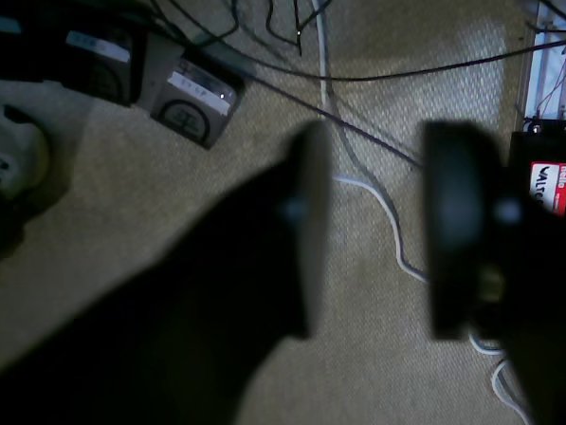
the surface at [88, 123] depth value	0.857 metres.
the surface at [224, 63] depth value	0.751 metres.
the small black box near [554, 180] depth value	0.600 metres.
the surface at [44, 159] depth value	0.889 metres.
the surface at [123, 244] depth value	0.960 metres.
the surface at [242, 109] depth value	0.776 metres.
